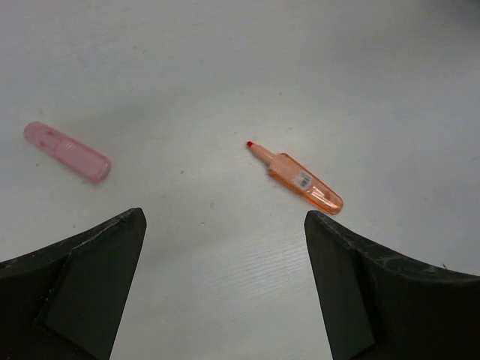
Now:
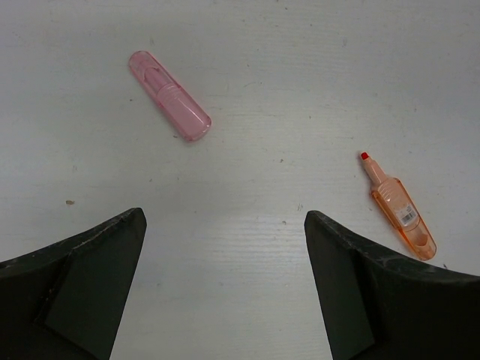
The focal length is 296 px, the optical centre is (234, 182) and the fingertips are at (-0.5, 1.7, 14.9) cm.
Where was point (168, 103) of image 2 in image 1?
[66, 156]
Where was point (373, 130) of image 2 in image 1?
[252, 121]
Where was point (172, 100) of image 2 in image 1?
[68, 153]
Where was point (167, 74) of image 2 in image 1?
[60, 134]
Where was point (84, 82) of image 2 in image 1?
out of view
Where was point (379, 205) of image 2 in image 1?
[279, 180]
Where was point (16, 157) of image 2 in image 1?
out of view
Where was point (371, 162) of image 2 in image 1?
[257, 147]
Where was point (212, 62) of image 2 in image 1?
[97, 112]
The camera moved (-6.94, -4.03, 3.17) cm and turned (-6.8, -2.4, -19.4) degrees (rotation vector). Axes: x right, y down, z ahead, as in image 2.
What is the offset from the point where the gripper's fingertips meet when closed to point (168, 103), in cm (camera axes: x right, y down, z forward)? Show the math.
In image 1: (66, 156)
Lens distortion: small
With the camera's turn undone = (66, 156) rotated by (6.8, 2.4, 19.4) degrees = (101, 69)
Disparity in x = 101 - 168 = -67 px
Pixels from centre = 101 - 234 = -133 px
Depth = (focal length × move right - pixels from centre × move ahead) / disparity = (296 × (-6.94) - (-133) × 3.17) / (-67) = (-2054.24 - (-421.61)) / (-67) = -1632.63 / (-67) = 24.4 cm
Right of the camera = (x - centre x) × depth / focal length = (168 - 234) × 24.4 / 296 = -5.4 cm
Down from the camera = (y - centre y) × depth / focal length = (103 - 182) × 24.4 / 296 = -6.5 cm
From the fingertips = (right, down, depth) - fingertips = (-5.4, -6.5, 24.4) - (-0.5, 1.7, 14.9) = (-4.9, -8.2, 9.5) cm
Would the fingertips close on that exact spot? no
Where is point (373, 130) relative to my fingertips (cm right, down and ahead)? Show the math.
In image 1: (252, 121)
Lens distortion: small
With the camera's turn undone = (252, 121) rotated by (6.8, 2.4, 19.4) degrees = (291, 96)
Disparity in x = 291 - 373 = -82 px
Pixels from centre = 291 - 234 = 57 px
Depth = (focal length × move right - pixels from centre × move ahead) / disparity = (296 × (-6.94) - 57 × 3.17) / (-82) = (-2054.24 - 180.69) / (-82) = -2234.93 / (-82) = 27.3 cm
Right of the camera ≈ 13.0 cm
Down from the camera ≈ -4.8 cm
From the fingertips = (right, down, depth) - fingertips = (13.0, -4.8, 27.3) - (-0.5, 1.7, 14.9) = (13.5, -6.5, 12.4) cm
Would the fingertips close on that exact spot? no
